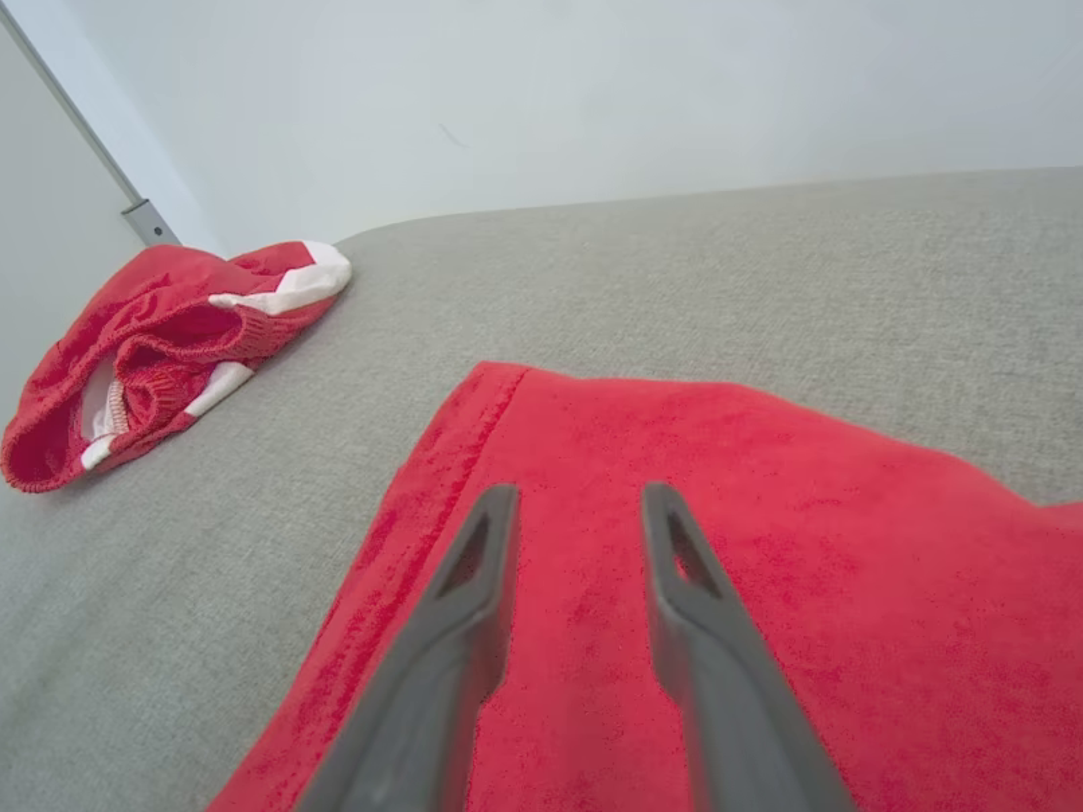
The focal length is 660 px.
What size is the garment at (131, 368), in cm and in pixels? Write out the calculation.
Real size ≈ 21.2 cm
Edge pixels: (5, 478), (275, 245)
Apparent size = √((275 - 5)² + (478 - 245)²) = 357 px
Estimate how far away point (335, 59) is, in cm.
66.6
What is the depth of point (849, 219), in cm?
29.2
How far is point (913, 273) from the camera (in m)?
0.239
